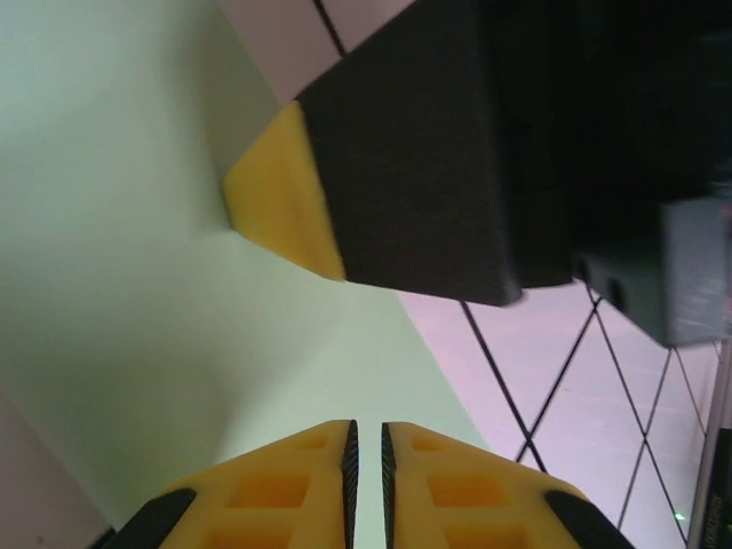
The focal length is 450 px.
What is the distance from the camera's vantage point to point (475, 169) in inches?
3.06

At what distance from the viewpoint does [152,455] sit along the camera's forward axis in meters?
0.097

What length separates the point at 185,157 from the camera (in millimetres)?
109

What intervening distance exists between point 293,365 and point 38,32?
9.3 centimetres

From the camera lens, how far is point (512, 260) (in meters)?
0.083

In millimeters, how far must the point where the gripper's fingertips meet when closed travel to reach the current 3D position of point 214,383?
40

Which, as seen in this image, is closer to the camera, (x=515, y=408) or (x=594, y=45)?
(x=594, y=45)

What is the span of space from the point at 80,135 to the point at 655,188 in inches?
4.27

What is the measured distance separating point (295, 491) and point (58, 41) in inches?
3.97

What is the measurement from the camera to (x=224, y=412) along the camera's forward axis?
10.8 cm

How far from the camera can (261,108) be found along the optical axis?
0.124 m

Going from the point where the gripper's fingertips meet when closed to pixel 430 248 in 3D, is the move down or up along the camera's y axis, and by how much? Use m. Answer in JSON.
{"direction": "up", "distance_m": 0.039}

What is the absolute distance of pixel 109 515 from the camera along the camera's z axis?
0.090 metres

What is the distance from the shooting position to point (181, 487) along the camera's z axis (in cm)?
6.4

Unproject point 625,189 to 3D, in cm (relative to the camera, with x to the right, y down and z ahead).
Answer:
(4.4, -1.5, 7.6)

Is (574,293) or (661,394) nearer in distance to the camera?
(574,293)

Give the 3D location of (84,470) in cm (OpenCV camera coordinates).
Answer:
(-5.5, 3.8, 8.8)

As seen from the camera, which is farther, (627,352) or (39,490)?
(627,352)

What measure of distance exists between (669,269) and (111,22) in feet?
0.397

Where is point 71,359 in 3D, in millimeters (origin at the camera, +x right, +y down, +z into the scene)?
(-58, 16, 89)

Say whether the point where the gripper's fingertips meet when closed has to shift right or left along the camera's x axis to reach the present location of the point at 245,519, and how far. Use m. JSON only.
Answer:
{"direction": "left", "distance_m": 0.017}

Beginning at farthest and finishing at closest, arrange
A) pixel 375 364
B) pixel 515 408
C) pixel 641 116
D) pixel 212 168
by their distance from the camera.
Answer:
pixel 515 408 → pixel 375 364 → pixel 212 168 → pixel 641 116

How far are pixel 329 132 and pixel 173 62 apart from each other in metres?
0.056

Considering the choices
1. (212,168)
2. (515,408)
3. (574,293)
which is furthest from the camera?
(574,293)

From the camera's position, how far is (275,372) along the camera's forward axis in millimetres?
118

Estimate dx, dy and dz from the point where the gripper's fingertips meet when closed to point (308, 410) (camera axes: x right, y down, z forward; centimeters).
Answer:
(-1.7, 0.2, 3.0)

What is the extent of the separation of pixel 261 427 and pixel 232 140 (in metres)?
0.074
